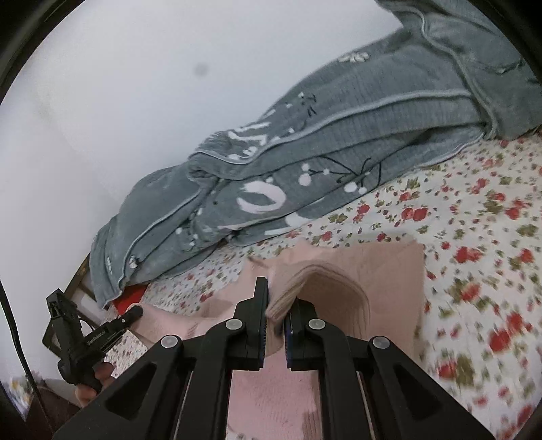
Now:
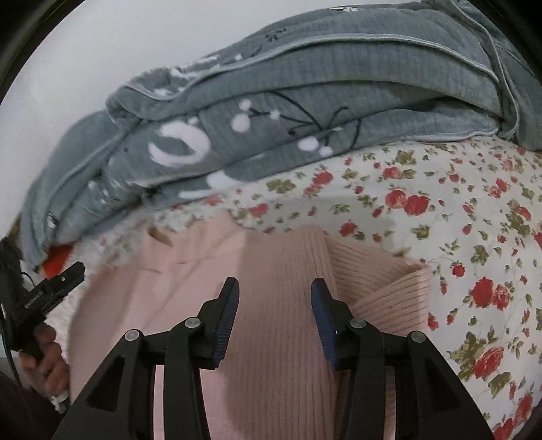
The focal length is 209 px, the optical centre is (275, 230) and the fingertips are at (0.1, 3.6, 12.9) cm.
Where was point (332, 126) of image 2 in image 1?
[364, 171]
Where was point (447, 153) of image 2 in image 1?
[440, 172]
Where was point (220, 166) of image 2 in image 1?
[294, 210]
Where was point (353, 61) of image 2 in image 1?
[367, 127]
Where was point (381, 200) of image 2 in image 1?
[399, 216]
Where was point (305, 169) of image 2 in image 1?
[352, 205]
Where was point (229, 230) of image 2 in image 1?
[310, 250]
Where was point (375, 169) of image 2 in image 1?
[394, 196]
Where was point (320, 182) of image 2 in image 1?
[362, 212]
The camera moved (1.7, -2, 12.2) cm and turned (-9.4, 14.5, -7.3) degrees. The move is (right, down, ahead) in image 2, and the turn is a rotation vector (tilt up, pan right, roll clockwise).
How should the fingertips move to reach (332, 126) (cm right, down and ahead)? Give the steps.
Match in image 1: (364, 171)
Lens distortion: too large to triangulate
Depth ≈ 20.2 cm
Right of the camera ≈ 6.3 cm
Down from the camera ≈ -11.4 cm
From the fingertips = (right, down, depth) − fingertips = (6.3, -11.4, 20.2) − (0.1, 3.6, 12.9) = (6.2, -15.0, 7.3) cm
Is that point where the fingertips would close? no
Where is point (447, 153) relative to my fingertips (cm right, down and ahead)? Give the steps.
Match in image 1: (440, 172)
Lens distortion: too large to triangulate
Depth ≈ 15.5 cm
Right of the camera ≈ 18.4 cm
Down from the camera ≈ -8.2 cm
From the fingertips = (right, down, depth) − fingertips = (18.4, -8.2, 15.5) − (0.1, 3.6, 12.9) = (18.3, -11.8, 2.6) cm
Is that point where the fingertips would close? no
